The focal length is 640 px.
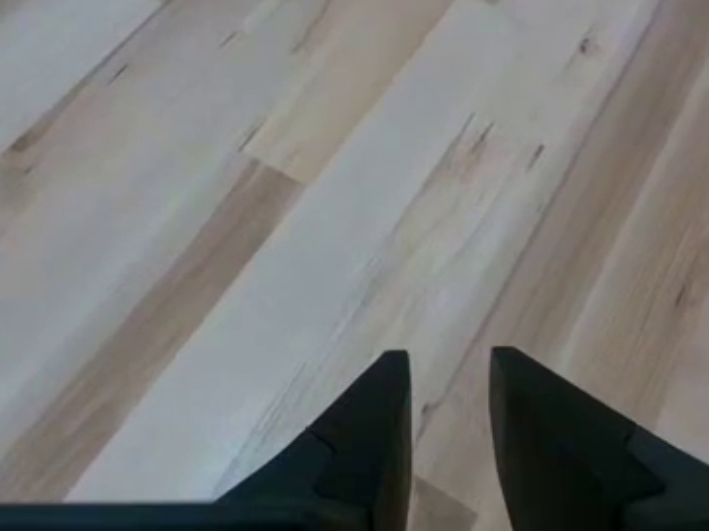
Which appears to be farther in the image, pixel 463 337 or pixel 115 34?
pixel 115 34

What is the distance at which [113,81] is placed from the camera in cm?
32.4

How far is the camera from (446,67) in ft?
1.06

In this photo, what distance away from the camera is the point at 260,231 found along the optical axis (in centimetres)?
28.4

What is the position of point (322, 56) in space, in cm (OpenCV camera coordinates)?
(-1.6, -10.8, 32.9)

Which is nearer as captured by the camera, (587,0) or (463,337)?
(463,337)

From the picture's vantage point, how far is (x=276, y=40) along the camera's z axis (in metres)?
0.33

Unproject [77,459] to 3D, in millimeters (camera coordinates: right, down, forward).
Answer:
(-103, 72, 242)

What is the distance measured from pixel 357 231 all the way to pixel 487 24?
14.4 centimetres

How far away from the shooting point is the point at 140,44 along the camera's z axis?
0.34 m

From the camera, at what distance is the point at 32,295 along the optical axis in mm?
272

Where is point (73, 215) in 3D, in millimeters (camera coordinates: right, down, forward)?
(-124, -22, 290)

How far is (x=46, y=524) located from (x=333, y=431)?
4.1 centimetres

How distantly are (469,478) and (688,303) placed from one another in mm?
121

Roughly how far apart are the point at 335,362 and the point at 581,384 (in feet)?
0.32

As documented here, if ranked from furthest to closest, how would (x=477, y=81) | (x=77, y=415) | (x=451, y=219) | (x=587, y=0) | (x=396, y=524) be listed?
(x=587, y=0) > (x=477, y=81) > (x=451, y=219) > (x=77, y=415) > (x=396, y=524)

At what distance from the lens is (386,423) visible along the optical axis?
7.6cm

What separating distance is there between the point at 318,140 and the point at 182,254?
0.08 meters

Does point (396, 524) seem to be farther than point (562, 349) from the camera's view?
No

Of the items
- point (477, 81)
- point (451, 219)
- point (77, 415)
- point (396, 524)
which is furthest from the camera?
point (477, 81)

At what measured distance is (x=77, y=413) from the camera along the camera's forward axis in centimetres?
25.0

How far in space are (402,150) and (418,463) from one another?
14.3cm

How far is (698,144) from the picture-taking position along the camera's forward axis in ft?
0.98
